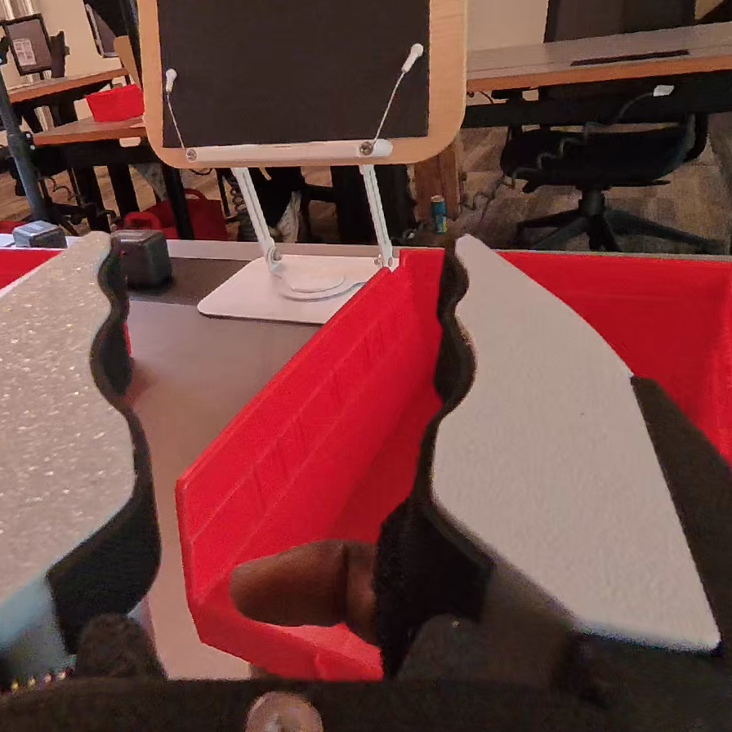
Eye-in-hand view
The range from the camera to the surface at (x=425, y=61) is 0.52 m.
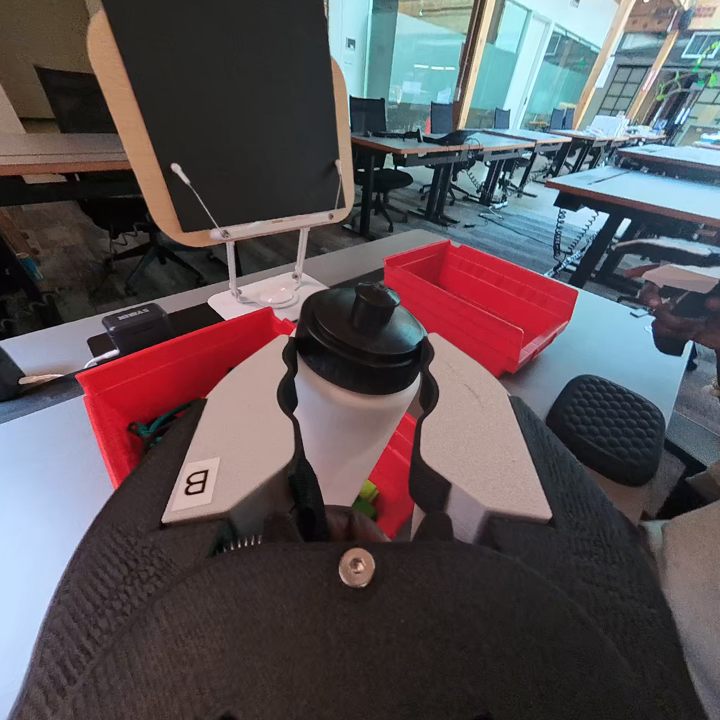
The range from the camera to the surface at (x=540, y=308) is 0.58 m.
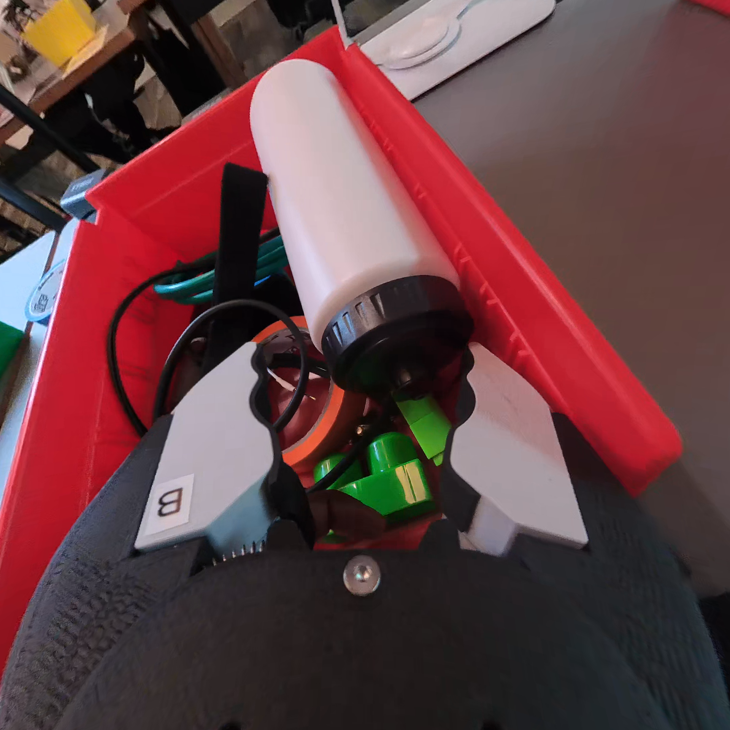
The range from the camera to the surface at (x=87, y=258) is 0.20 m.
